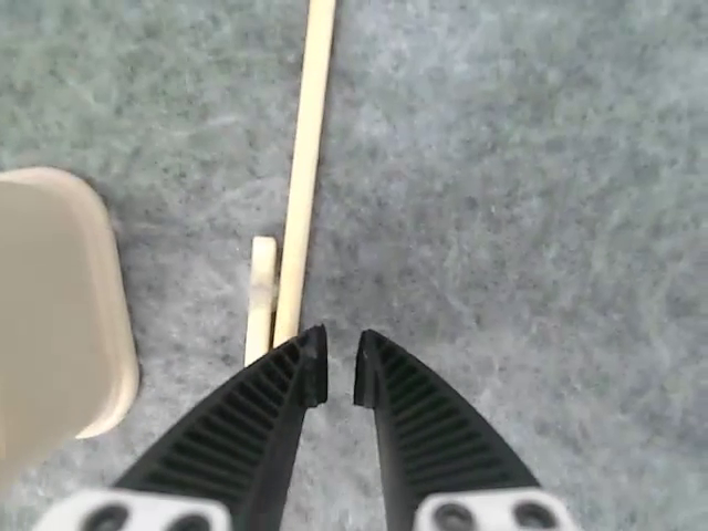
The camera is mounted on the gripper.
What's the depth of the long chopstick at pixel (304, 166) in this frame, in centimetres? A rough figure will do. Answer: 12 centimetres
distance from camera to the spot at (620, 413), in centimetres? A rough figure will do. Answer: 13 centimetres
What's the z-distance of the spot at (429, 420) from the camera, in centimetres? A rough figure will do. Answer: 10 centimetres
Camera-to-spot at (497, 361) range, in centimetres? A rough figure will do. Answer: 13 centimetres
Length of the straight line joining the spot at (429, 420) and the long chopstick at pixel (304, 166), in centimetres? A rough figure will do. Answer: 7 centimetres
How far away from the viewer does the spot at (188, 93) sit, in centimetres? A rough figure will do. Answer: 13 centimetres
